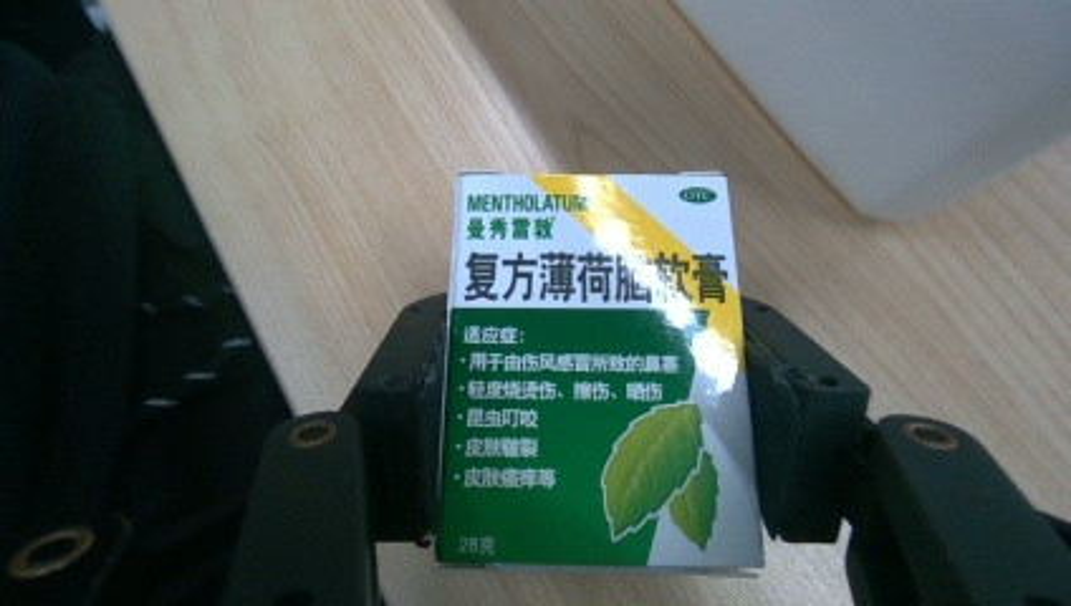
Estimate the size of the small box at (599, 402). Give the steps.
Real size ≈ 5.8 cm
Edges: (599, 175), (599, 566)
Size in the image = 566 - 175 = 391 px
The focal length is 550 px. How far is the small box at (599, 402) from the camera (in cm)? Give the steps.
Depth = focal length × real size / size in the image = 550 × 5.8 / 391 = 8.2 cm
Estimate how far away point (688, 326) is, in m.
0.08
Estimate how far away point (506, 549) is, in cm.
7.4
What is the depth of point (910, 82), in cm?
10.9
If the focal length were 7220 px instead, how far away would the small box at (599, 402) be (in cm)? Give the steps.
Depth = focal length × real size / size in the image = 7220 × 5.8 / 391 = 107.1 cm
